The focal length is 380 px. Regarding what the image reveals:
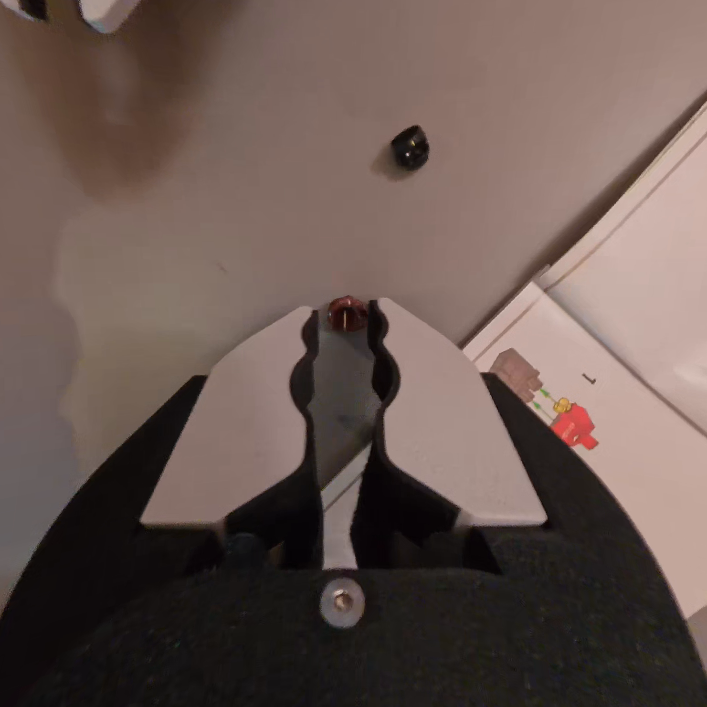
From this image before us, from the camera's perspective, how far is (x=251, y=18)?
13.9 cm

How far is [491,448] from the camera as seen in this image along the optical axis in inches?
3.00

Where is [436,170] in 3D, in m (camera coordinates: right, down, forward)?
(0.030, -0.067, 0.138)

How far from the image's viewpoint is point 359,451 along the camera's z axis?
0.16m

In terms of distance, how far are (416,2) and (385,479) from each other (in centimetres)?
15.8

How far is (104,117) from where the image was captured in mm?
155

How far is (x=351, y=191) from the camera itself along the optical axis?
0.472 feet

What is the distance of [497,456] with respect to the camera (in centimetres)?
7.5

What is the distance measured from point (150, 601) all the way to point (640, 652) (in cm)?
6.3

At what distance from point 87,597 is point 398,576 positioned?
43mm

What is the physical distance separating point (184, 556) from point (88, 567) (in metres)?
0.01

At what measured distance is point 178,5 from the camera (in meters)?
0.14

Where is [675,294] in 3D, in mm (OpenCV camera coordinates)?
(106, -20, 126)

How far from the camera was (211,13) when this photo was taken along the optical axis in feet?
0.46

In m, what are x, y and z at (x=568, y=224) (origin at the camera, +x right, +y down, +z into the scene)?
(0.076, -0.046, 0.134)

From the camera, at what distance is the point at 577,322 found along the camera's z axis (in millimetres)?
135
